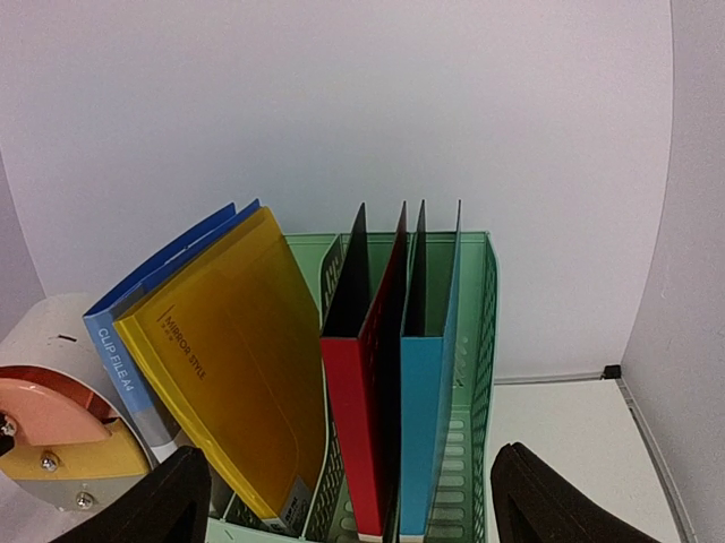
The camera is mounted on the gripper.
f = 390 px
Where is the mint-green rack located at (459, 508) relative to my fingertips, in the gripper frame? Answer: Go 12.2 centimeters to the right, 32.0 centimeters down and 15.6 centimeters forward.
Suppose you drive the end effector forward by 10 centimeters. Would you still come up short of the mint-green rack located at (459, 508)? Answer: yes
